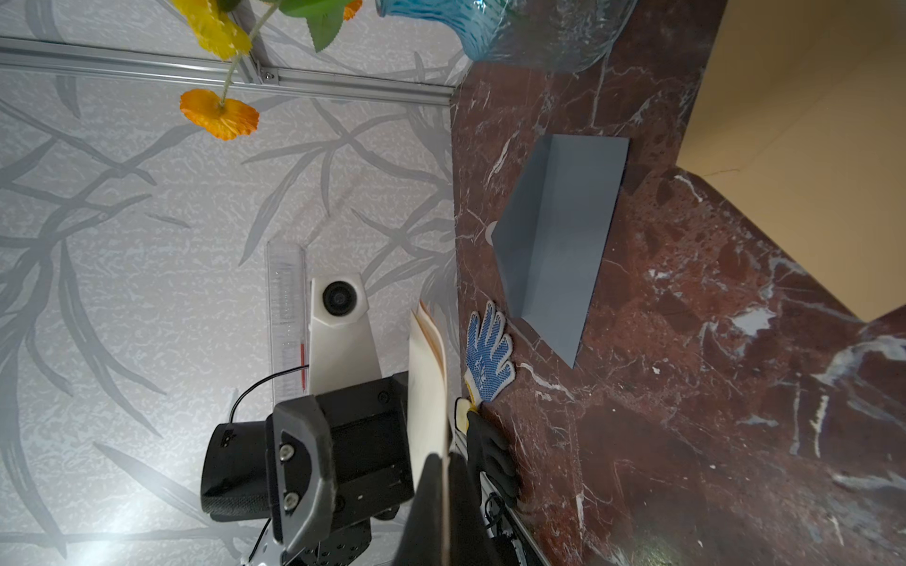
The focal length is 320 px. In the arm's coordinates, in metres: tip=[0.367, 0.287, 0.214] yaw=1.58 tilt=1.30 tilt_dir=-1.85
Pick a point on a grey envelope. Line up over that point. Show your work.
Grey envelope: pixel (549, 237)
Going straight down, the gripper lands at: (868, 379)
Error right in the image: about -0.253 m
Error up in the image: about 0.050 m
Image right, in the arm's axes = (cos(yaw), sin(yaw)) = (cos(1.58), sin(1.58)) = (-0.009, 1.000)
Image up, in the arm's axes = (-sin(yaw), cos(yaw)) = (-1.000, -0.009)
Move = error right * image right + error up * image up = -0.253 * (-0.009, 1.000) + 0.050 * (-1.000, -0.009) = (-0.048, -0.253) m
New position = tip + move = (0.367, 0.287) + (-0.048, -0.253) = (0.319, 0.034) m
Length of the move = sqrt((-0.048)^2 + (-0.253)^2) = 0.258 m
Lined up already (within 0.02 m)? 0.258 >= 0.02, so no
